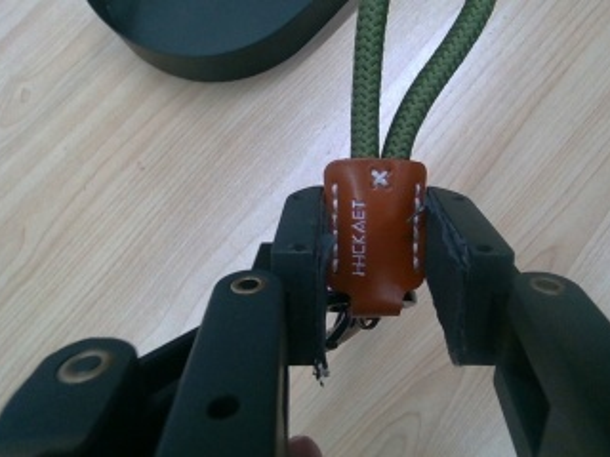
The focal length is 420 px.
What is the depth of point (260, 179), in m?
0.24
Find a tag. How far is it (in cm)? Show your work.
Location: (372, 185)
Edges: (375, 158), (375, 315)
Size in the image = 315 − 158 = 157 px
True size ≈ 3.5 cm
Distance from the camera = focal length × true size ÷ size in the image = 420 × 3.5 ÷ 157 = 9.4 cm
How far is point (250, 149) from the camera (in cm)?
24.3
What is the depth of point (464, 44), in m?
0.10
